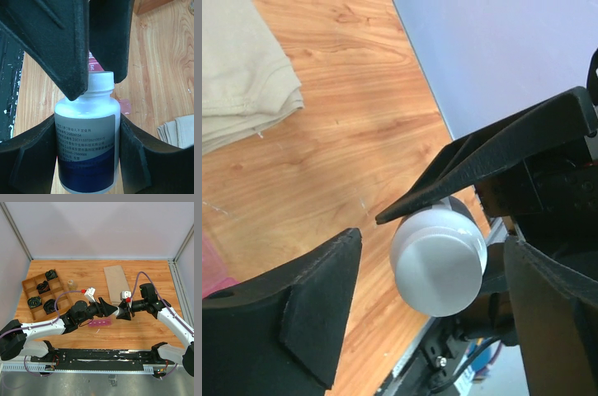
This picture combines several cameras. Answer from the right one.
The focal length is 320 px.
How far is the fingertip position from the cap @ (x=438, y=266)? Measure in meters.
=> 0.014 m, roughly.
